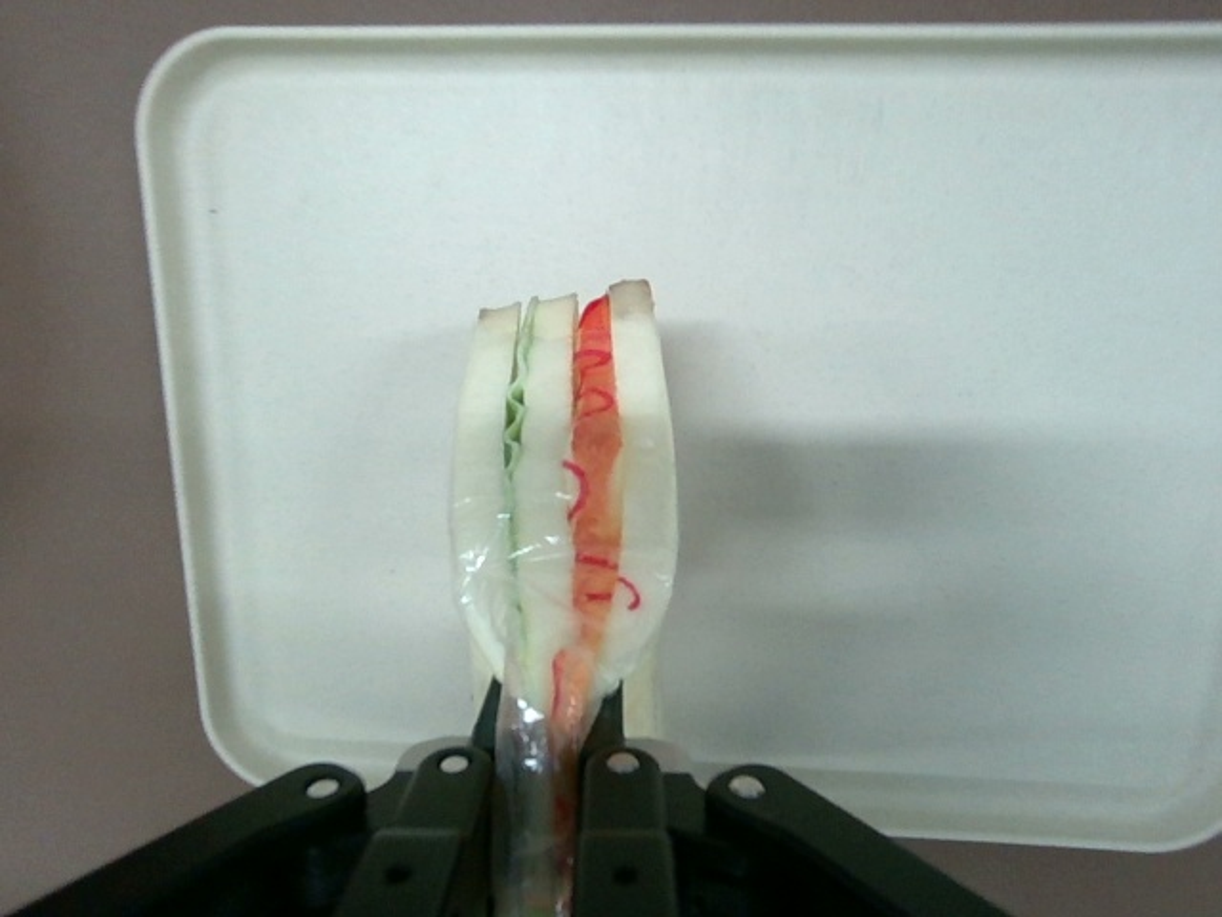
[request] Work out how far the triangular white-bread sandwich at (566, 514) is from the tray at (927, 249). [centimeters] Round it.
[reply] Approx. 16 cm
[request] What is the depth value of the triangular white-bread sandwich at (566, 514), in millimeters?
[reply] Approx. 158 mm
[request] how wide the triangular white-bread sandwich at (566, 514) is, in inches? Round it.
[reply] Approx. 2 in
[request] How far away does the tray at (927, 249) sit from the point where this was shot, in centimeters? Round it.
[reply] Approx. 24 cm
